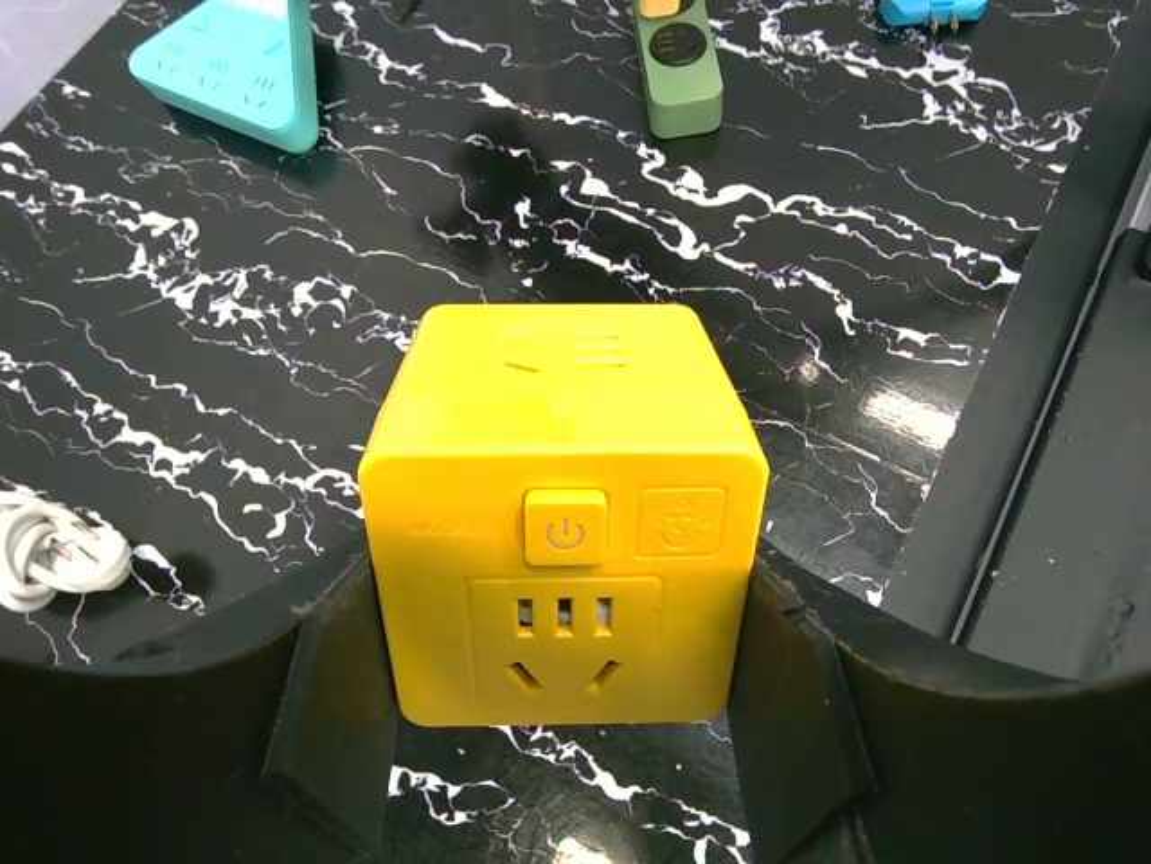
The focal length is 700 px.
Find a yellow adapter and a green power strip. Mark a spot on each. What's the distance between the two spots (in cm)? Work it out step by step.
Yellow adapter: at (565, 467), depth ≈ 9.8 cm
Green power strip: at (677, 45), depth ≈ 44.7 cm
Gap across the image ≈ 26.4 cm
Depth gap = 44.7 − 9.8 = 34.9 cm
Distance = √(gap across the image² + depth gap²) = √(26.4² + 34.9²) = 43.8 cm
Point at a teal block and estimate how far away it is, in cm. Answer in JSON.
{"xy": [234, 63], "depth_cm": 47.9}
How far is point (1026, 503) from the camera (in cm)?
35.4
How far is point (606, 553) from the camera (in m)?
0.105
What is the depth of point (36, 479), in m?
0.427
